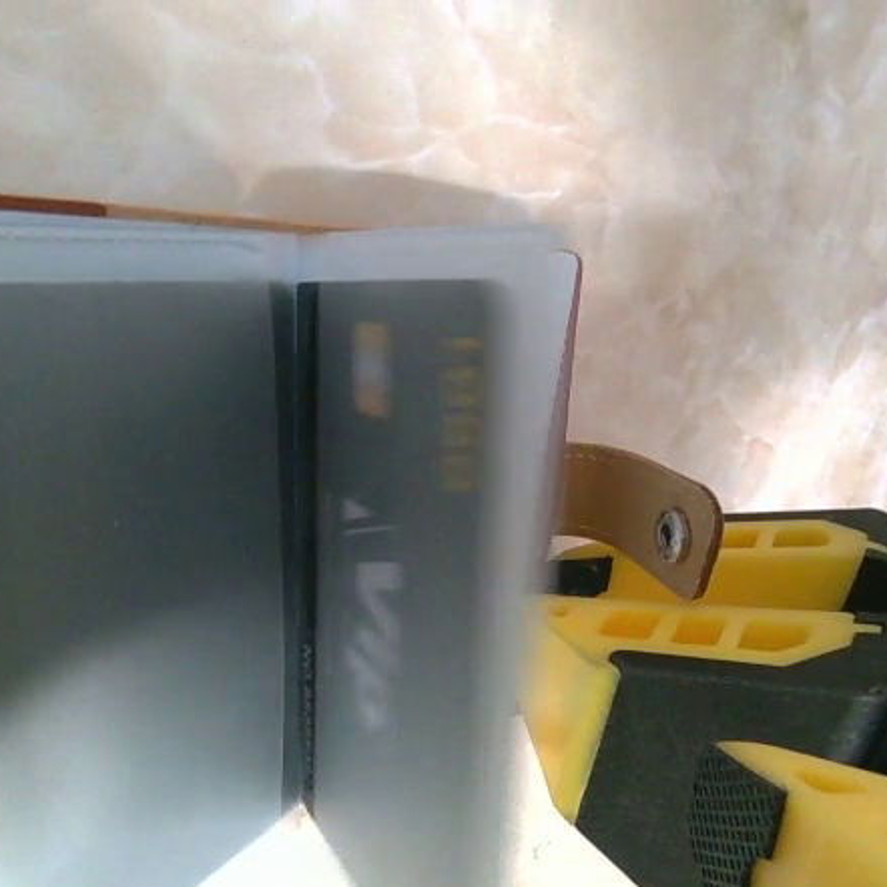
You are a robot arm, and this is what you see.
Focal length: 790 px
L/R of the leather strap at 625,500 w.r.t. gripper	Right.
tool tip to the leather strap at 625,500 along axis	2.8in.
